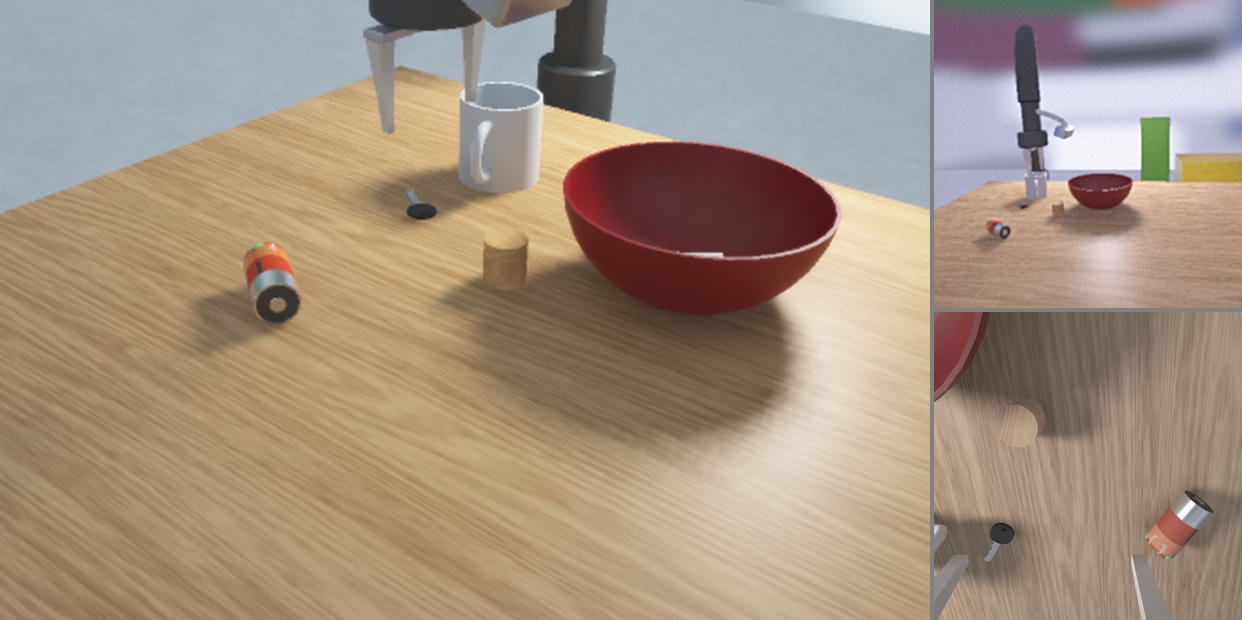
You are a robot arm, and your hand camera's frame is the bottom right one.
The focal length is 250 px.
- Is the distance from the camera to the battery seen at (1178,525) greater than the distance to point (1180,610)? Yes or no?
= no
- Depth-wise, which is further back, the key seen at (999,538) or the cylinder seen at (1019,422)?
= key
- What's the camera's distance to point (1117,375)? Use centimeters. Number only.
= 20.8
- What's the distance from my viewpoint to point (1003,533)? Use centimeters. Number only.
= 26.5
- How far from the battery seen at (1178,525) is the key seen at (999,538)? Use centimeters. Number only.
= 18.2
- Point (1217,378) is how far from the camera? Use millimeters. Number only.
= 207
